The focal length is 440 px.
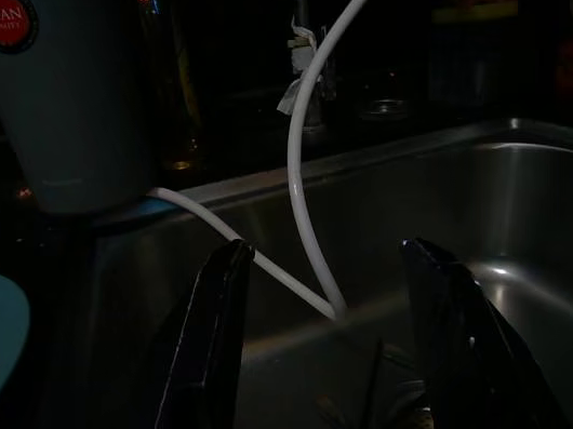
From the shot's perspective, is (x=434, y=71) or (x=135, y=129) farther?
(x=434, y=71)

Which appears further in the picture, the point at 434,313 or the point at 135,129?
the point at 135,129

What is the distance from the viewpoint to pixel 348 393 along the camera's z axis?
0.443m

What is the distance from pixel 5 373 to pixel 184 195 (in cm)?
24.5

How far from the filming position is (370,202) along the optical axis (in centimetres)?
47.8

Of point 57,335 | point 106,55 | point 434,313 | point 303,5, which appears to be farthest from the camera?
point 303,5

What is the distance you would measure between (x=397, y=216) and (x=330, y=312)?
6.39 inches

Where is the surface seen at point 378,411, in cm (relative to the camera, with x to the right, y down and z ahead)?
(8.9, 18.7, 42.4)

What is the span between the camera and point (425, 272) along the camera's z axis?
0.093 metres

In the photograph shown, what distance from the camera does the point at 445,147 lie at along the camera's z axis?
0.495 m

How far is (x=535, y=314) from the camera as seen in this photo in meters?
0.491

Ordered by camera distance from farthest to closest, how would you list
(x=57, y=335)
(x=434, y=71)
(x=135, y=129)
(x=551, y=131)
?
1. (x=434, y=71)
2. (x=551, y=131)
3. (x=135, y=129)
4. (x=57, y=335)

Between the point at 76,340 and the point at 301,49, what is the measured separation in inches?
13.35

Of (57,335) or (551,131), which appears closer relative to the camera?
(57,335)

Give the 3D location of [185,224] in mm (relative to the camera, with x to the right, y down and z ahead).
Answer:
(-92, 9, 415)

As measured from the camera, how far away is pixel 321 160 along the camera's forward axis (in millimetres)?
468

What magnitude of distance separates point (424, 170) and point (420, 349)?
419 mm

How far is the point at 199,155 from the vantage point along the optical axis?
1.464 ft

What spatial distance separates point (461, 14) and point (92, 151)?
1.380 ft

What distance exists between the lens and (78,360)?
0.261 meters

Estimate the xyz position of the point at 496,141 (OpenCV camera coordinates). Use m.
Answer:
(0.246, -0.086, 0.508)

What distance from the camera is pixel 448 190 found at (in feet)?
1.656

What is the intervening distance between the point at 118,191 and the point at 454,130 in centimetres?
36.9
